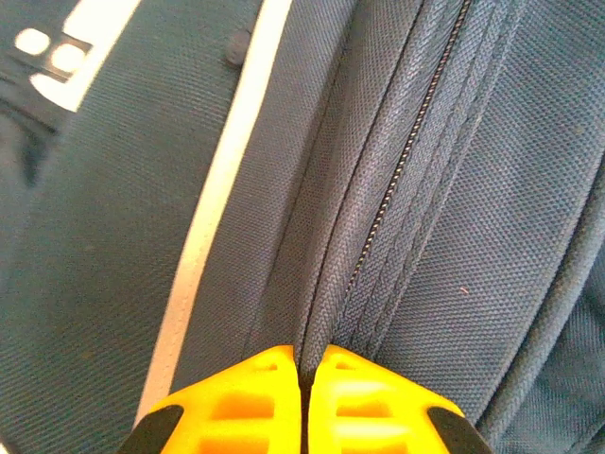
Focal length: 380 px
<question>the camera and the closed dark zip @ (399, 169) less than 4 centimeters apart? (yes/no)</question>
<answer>no</answer>
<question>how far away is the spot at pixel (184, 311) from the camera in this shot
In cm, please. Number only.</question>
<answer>14.0</answer>
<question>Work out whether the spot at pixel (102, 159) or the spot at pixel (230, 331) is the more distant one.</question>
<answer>spot at pixel (102, 159)</answer>
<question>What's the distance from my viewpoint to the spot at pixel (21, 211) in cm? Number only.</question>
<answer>18.0</answer>
